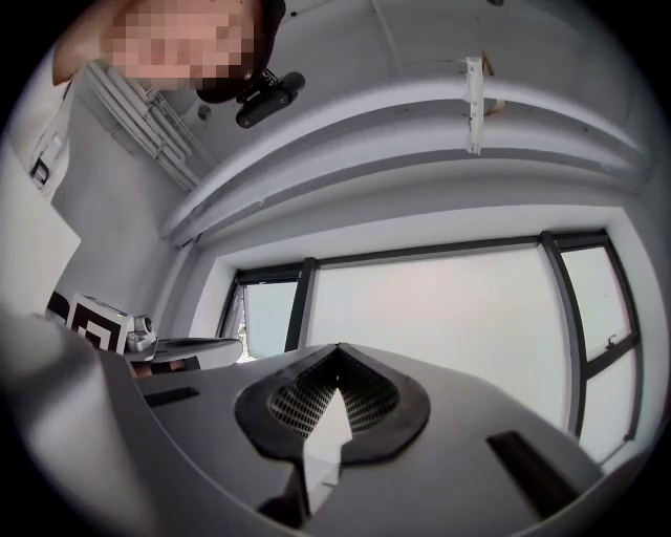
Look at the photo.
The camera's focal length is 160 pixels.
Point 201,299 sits 111 centimeters from the camera.
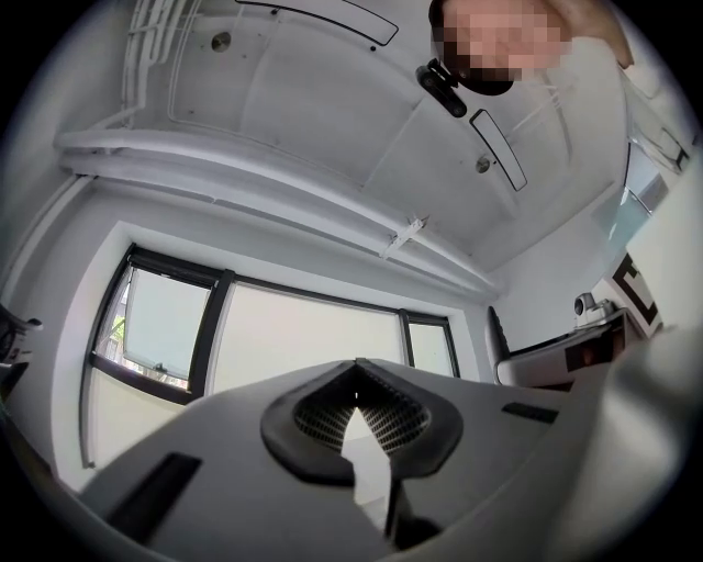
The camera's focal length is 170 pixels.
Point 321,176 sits 159 centimeters from the camera.
